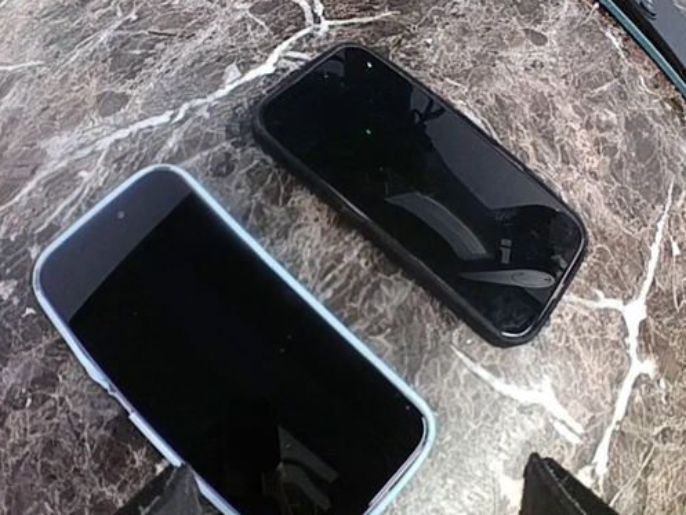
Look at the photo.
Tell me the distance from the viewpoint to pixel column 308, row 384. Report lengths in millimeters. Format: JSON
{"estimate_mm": 157}

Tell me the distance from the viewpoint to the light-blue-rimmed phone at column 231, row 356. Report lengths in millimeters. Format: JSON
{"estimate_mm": 156}

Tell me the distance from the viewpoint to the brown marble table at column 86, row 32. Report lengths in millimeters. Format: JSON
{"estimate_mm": 208}

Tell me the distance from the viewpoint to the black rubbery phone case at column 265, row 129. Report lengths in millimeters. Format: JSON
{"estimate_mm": 192}

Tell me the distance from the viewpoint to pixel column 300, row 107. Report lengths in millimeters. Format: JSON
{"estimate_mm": 198}

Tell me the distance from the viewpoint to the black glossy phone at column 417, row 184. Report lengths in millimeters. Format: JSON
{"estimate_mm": 194}

